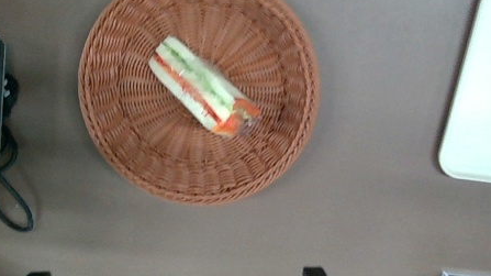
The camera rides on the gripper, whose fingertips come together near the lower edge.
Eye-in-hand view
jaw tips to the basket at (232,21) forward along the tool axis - 16 in.
